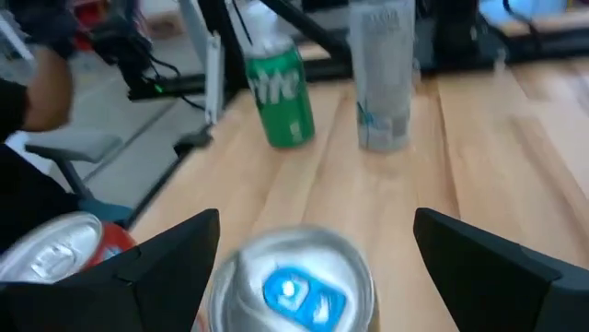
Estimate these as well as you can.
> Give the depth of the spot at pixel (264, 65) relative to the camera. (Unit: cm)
approximately 31.5cm
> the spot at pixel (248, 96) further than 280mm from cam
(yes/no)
yes
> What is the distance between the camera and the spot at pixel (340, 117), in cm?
approximately 41.6cm
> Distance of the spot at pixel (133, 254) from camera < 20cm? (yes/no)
yes
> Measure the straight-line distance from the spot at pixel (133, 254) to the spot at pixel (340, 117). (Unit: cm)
approximately 37.1cm
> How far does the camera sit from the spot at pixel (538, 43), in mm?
approximately 419mm
